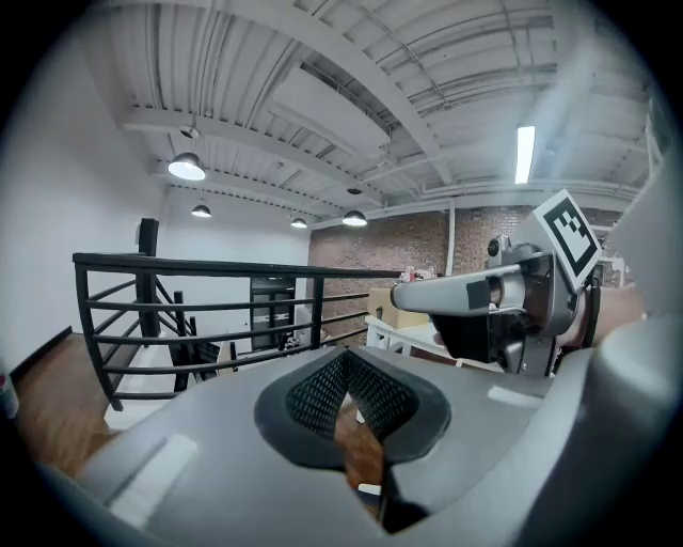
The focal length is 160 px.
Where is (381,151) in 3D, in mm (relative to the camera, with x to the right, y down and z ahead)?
(575, -1678, 1953)

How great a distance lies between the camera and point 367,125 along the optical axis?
1501 millimetres

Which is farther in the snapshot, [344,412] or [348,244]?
[348,244]

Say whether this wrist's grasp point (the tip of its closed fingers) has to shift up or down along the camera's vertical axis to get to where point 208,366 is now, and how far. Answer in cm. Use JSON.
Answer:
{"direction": "down", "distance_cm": 47.6}

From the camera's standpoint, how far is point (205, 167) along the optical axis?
267.8cm

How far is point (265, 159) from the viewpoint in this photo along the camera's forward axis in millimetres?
2737

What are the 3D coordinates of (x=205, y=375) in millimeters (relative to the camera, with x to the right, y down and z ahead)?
(-3762, 2952, 3204)

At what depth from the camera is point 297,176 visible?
3479mm

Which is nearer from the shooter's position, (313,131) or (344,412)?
(344,412)

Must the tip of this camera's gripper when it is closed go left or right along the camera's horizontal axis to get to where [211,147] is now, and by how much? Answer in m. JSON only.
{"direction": "left", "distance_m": 2.418}

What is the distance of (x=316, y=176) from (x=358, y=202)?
1.771 m

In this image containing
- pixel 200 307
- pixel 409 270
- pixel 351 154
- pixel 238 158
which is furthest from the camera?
pixel 238 158

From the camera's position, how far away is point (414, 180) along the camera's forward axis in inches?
116.37

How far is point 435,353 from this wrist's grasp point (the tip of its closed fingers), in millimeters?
670

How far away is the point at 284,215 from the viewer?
19.137 feet

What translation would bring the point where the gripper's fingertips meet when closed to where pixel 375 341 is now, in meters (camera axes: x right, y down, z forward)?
(0.172, 0.326, 0.689)

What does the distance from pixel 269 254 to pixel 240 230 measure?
1333 millimetres

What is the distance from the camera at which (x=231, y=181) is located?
10.523ft

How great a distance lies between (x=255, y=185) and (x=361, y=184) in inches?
105.58

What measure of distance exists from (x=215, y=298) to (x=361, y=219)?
16.520 feet

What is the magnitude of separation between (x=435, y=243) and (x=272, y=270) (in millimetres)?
3430

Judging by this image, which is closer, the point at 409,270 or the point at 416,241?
the point at 409,270

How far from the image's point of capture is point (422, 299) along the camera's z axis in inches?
4.75

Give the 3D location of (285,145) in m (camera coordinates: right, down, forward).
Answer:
(-0.927, -2.072, 2.237)

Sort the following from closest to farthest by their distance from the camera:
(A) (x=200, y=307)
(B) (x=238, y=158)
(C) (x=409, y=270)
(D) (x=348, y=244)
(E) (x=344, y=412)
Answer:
(A) (x=200, y=307), (E) (x=344, y=412), (C) (x=409, y=270), (B) (x=238, y=158), (D) (x=348, y=244)

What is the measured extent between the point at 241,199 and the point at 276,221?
1.486 metres

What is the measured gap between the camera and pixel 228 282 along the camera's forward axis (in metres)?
4.706
